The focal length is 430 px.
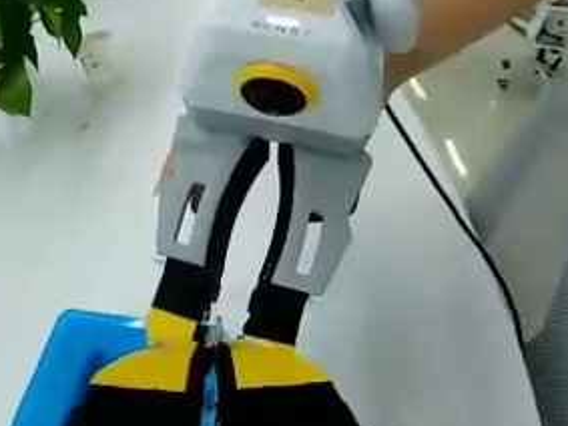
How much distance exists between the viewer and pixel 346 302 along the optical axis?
0.348 m

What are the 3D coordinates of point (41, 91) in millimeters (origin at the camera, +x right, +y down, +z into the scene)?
(-450, -220, 672)

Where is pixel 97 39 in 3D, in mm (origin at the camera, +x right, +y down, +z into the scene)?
(-320, -300, 640)

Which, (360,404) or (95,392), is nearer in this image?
(95,392)

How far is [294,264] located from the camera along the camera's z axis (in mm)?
169

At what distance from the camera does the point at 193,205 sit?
178 mm

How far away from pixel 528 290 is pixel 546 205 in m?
0.081

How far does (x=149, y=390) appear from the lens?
0.277 feet

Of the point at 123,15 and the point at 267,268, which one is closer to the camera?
the point at 267,268

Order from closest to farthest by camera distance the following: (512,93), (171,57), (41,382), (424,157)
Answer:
(41,382)
(424,157)
(171,57)
(512,93)

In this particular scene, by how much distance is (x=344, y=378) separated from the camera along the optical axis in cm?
29.7

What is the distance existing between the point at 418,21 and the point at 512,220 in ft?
1.056

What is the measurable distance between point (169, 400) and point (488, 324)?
31.5cm

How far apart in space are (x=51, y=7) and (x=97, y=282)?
355 millimetres

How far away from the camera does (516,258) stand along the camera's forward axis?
0.382m

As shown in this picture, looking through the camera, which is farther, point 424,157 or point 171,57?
point 171,57

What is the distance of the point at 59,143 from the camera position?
0.536m

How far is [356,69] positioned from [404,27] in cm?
2.8

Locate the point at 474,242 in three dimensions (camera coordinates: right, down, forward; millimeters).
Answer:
(188, 33, 388)

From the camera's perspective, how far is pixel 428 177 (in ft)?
1.520

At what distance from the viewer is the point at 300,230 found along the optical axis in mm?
172

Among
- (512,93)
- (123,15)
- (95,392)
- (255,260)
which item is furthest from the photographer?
(512,93)

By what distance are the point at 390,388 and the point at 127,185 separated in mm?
354
